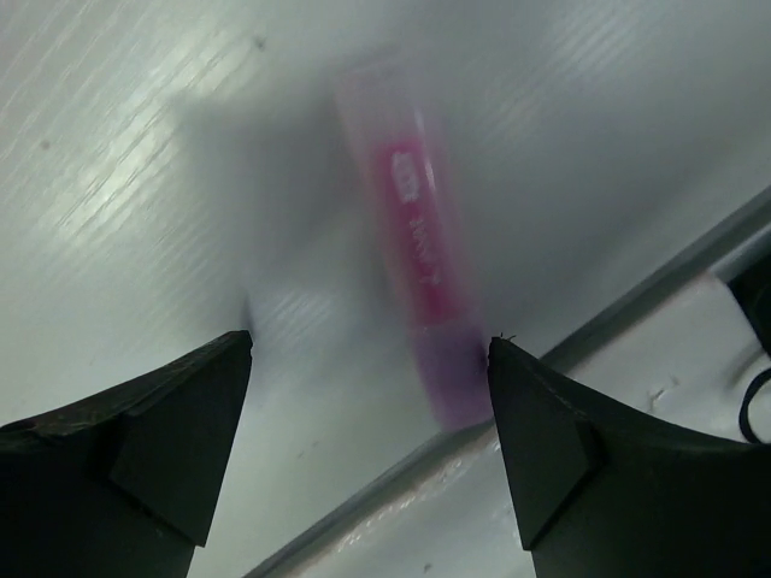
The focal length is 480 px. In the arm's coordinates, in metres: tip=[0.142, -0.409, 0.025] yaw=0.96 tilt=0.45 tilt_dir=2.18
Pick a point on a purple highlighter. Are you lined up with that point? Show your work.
Purple highlighter: at (398, 153)
Where the gripper would land: (362, 330)
Error right in the image ~ 0.009 m
Error up in the image ~ 0.059 m
Image right, in the arm's axes = (cos(yaw), sin(yaw)) = (cos(0.96), sin(0.96)) = (0.574, 0.819)
Image up, in the arm's axes = (-sin(yaw), cos(yaw)) = (-0.819, 0.574)
Move = error right * image right + error up * image up = 0.009 * (0.574, 0.819) + 0.059 * (-0.819, 0.574) = (-0.043, 0.041) m
Goal = tip + move = (0.142, -0.409) + (-0.043, 0.041) = (0.099, -0.368) m
Length of the move = sqrt((-0.043)**2 + 0.041**2) = 0.059 m
Lined up (within 0.02 m)? 0.059 >= 0.02, so no
